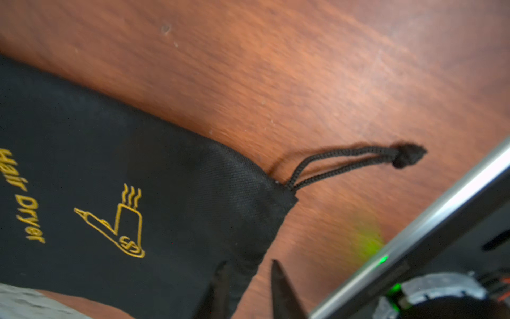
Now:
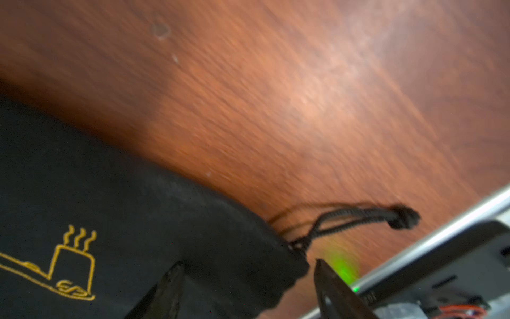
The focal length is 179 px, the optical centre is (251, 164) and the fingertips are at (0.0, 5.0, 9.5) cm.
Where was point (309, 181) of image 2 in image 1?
[295, 128]
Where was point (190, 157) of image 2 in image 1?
[196, 120]
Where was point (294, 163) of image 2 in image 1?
[277, 111]
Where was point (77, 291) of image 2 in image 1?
[133, 247]
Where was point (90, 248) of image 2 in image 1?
[138, 205]
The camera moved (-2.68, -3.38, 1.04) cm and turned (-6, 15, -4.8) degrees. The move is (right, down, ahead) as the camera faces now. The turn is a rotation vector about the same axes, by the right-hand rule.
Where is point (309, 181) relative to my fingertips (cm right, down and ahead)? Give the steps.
In image 1: (295, 128)
Lens distortion: small
Without the rotation = (295, 128) rotated by (6, -15, 4.8) degrees = (251, 111)
Parallax in y = 111 - 181 = -70 px
Pixels from centre = 111 - 164 = -53 px
Depth = (focal length × move down - pixels from centre × move ahead) / parallax = (179 × (-3.38) - (-53) × 1.04) / (-70) = (-605.02 - (-55.12)) / (-70) = -549.9 / (-70) = 7.9 cm
Right of the camera = (x - centre x) × depth / focal length = (309 - 251) × 7.9 / 179 = 2.6 cm
Down from the camera = (y - centre y) × depth / focal length = (181 - 164) × 7.9 / 179 = 0.8 cm
Offset = (right, down, depth) - fingertips = (2.6, 0.8, 7.9) - (0.0, 5.0, 9.5) = (2.6, -4.2, -1.6) cm
Between the fingers? no
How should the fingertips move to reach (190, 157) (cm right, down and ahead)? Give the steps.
In image 1: (196, 120)
Lens distortion: small
Without the rotation = (196, 120) rotated by (6, -15, 4.8) degrees = (141, 85)
Parallax in y = 85 - 157 = -72 px
Pixels from centre = 85 - 164 = -79 px
Depth = (focal length × move down - pixels from centre × move ahead) / parallax = (179 × (-3.38) - (-79) × 1.04) / (-72) = (-605.02 - (-82.16)) / (-72) = -522.86 / (-72) = 7.3 cm
Right of the camera = (x - centre x) × depth / focal length = (190 - 251) × 7.3 / 179 = -2.5 cm
Down from the camera = (y - centre y) × depth / focal length = (157 - 164) × 7.3 / 179 = -0.3 cm
Offset = (right, down, depth) - fingertips = (-2.5, -0.3, 7.3) - (0.0, 5.0, 9.5) = (-2.5, -5.3, -2.2) cm
Between the fingers? no
